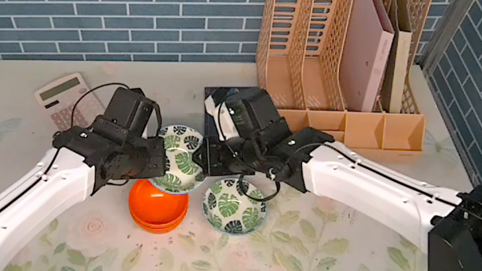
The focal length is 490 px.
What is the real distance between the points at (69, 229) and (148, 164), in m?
0.285
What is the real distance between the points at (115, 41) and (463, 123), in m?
0.850
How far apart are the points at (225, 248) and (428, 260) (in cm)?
47.4
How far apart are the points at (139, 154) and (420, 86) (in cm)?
83.9
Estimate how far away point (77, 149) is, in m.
0.610
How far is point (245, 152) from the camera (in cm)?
74.0
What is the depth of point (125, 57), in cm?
126.1
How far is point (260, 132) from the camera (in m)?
0.687
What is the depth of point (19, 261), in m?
0.908
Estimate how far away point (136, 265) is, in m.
0.903
